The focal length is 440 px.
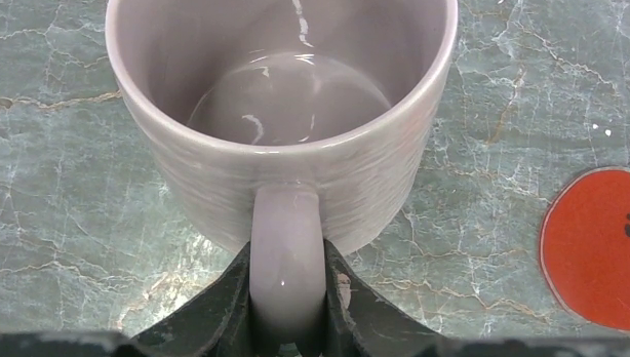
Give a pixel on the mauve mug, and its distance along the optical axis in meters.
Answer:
[284, 181], 0.116 meters

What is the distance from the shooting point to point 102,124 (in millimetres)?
208

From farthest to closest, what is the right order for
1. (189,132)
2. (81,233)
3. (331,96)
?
1. (81,233)
2. (331,96)
3. (189,132)

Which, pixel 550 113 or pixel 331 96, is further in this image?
pixel 550 113

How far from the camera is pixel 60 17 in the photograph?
211mm

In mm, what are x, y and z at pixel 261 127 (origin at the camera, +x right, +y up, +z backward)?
(-22, 21, -182)

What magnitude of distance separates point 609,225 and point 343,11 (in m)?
0.171

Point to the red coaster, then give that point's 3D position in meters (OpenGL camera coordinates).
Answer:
(625, 249), at (0.154, -0.036, -0.224)

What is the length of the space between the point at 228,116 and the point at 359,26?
0.062m

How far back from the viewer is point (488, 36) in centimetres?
22.8

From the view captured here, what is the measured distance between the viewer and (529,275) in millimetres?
219

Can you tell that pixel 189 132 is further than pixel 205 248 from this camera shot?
No

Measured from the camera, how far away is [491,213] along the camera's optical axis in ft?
0.724

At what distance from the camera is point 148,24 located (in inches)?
5.26

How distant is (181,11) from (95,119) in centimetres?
9.0

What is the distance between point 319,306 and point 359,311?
1.9cm

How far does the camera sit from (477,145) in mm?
223

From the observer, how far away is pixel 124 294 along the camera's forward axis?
202 millimetres

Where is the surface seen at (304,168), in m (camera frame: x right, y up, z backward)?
(-0.003, 0.002, -0.112)
